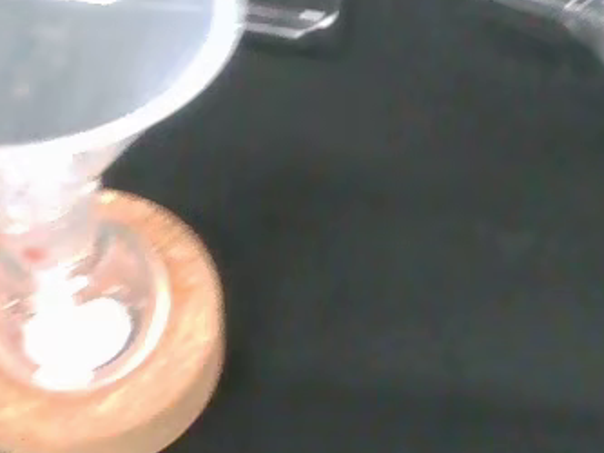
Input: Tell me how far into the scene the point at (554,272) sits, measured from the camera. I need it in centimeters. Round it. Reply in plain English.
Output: It's about 36 cm away.
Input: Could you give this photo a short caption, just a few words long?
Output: Clear vessel in a ring-shaped stand
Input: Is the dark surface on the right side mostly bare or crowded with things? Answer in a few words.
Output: Mostly bare
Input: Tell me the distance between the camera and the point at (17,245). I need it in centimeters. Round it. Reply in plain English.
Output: The depth is 27 cm.
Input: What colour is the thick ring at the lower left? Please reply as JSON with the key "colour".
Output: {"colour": "light orange-brown"}
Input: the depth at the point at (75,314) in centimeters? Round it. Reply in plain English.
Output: 30 cm.
